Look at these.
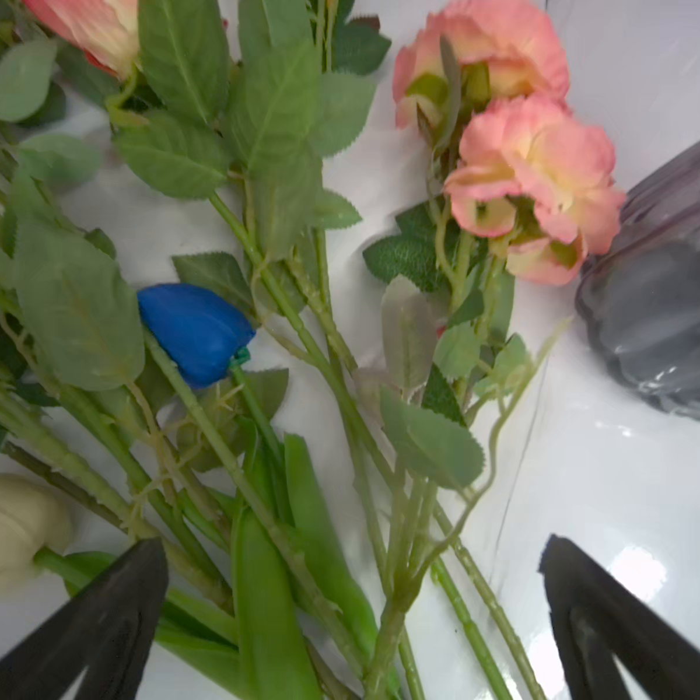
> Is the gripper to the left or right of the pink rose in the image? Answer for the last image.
Left.
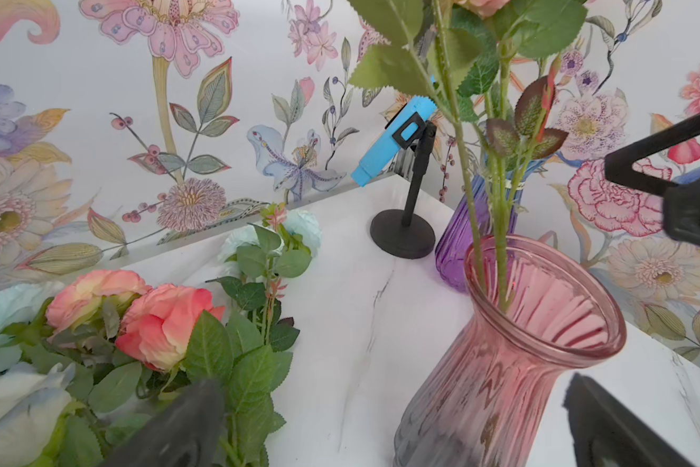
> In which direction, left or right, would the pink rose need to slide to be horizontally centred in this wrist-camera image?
Right.
